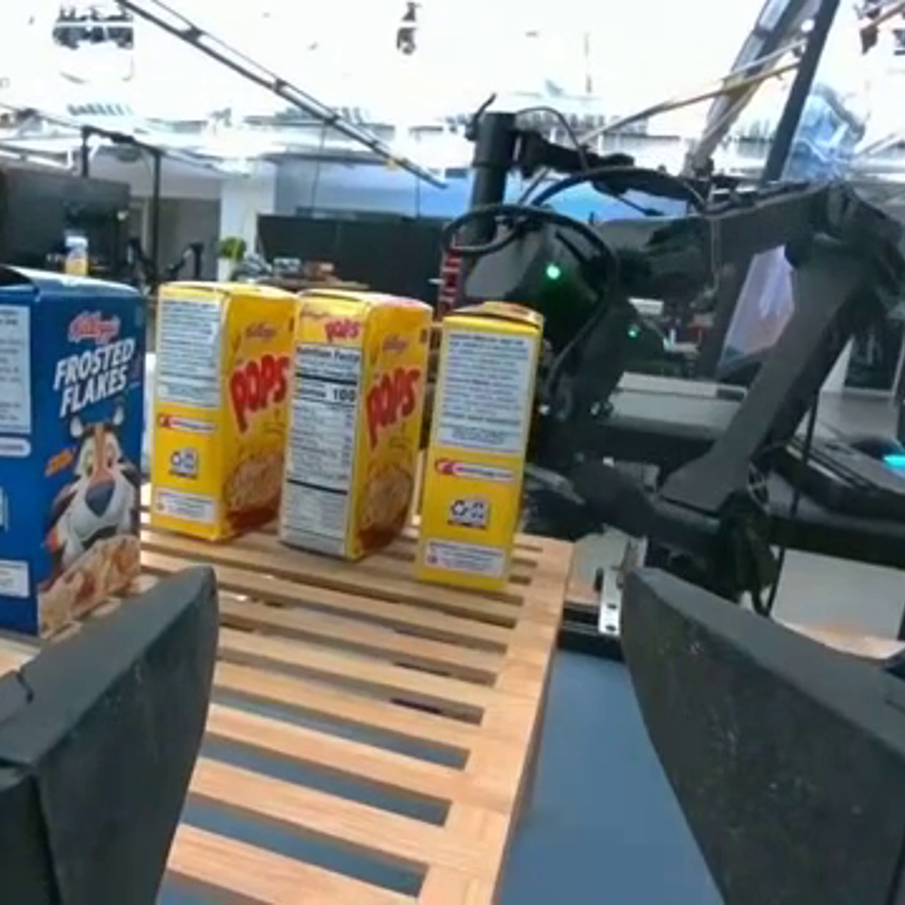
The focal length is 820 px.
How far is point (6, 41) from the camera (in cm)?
494.0
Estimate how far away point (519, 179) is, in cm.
122.6
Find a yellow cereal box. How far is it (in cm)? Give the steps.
Pixel: (496, 328)
Opposite edges: (461, 584), (494, 302)
Apparent size = √((494 - 461)² + (584 - 302)²) = 284 px
Real size ≈ 12.5 cm
Distance = focal length × real size / apparent size = 820 × 12.5 / 284 = 36.1 cm
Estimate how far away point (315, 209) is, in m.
5.36
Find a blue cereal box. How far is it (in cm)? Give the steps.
Pixel: (43, 330)
Opposite edges: (42, 272), (42, 634)
Apparent size = 634 - 272 = 362 px
Real size ≈ 12.4 cm
Distance = focal length × real size / apparent size = 820 × 12.4 / 362 = 28.1 cm
